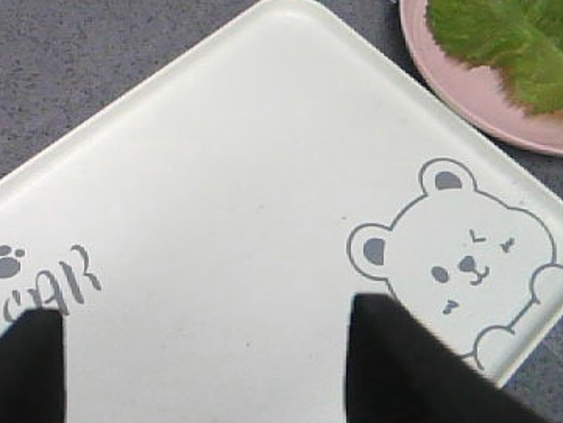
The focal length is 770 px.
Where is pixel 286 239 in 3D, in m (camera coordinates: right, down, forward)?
(0.002, 0.016, 0.442)

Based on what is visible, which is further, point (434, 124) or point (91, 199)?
point (434, 124)

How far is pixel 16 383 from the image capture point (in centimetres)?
9.1

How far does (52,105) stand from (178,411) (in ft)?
0.672

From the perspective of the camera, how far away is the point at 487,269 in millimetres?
454

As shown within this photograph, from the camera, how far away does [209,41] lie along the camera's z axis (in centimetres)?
49.3

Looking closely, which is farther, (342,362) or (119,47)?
(119,47)

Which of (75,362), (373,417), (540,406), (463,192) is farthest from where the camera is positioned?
(463,192)

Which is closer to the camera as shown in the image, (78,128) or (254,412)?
(254,412)

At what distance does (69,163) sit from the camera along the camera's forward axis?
0.444 metres

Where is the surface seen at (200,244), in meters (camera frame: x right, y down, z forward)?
(-0.046, 0.019, 0.432)

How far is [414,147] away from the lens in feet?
1.594

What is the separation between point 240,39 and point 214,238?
0.484 ft

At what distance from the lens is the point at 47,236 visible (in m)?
0.420

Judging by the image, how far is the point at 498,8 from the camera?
0.525 metres

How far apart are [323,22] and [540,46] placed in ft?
0.460

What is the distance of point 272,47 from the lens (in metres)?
0.506

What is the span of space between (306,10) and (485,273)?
0.688 ft

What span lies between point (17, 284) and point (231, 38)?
0.213 m

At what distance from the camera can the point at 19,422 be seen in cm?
9.2

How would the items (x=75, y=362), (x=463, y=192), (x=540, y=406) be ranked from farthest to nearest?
1. (x=463, y=192)
2. (x=540, y=406)
3. (x=75, y=362)

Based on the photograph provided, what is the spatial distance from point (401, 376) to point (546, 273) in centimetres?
38.7

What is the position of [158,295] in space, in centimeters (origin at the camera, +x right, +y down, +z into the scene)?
(-6.7, 4.6, 41.5)
